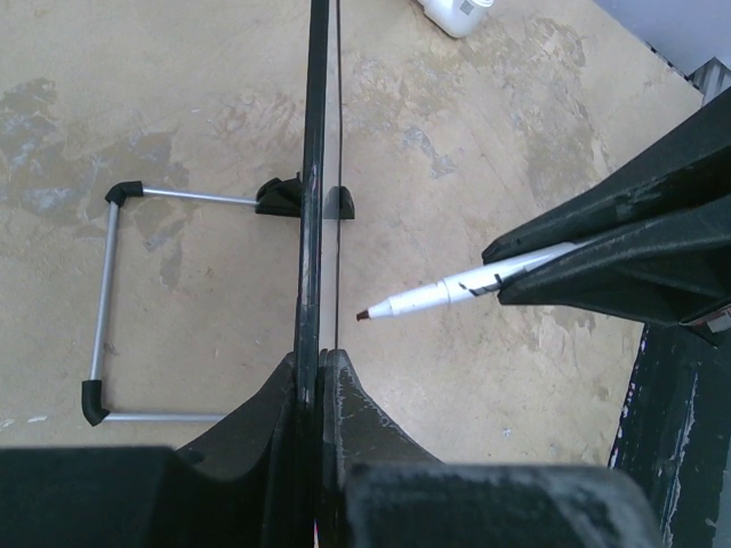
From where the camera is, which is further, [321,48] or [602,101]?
[602,101]

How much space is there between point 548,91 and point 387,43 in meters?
0.184

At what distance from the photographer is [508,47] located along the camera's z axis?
52.2cm

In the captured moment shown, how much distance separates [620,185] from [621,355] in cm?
33.3

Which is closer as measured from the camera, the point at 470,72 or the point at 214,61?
the point at 214,61

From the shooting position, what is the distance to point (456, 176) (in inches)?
17.32

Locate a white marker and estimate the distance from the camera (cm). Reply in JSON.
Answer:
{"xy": [435, 297], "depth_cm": 17.5}

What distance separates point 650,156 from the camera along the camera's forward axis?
16.8 cm

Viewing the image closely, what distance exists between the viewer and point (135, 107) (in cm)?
34.7

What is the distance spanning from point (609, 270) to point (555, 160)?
36.2 cm

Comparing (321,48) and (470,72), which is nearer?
(321,48)

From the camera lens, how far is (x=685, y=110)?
61.0 cm

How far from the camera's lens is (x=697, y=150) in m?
0.161

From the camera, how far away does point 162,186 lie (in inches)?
13.28

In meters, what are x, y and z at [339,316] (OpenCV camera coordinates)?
(-0.019, 0.031, 0.358)

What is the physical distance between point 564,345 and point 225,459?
40.9cm

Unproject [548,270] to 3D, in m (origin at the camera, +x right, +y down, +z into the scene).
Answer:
(0.061, -0.001, 0.168)

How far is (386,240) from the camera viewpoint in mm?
393
